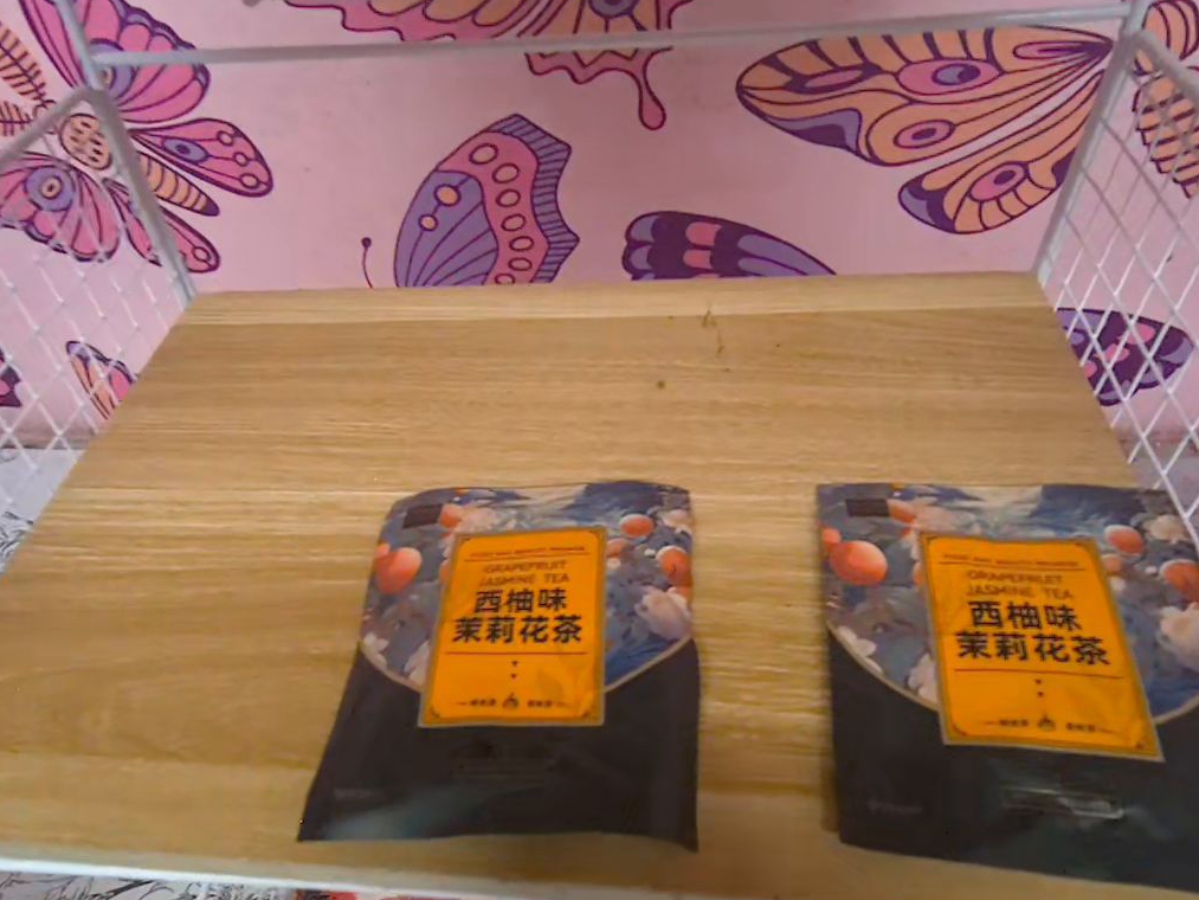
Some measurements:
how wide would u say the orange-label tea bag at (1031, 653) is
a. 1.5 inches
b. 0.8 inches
a
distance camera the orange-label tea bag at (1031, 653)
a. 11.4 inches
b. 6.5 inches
b
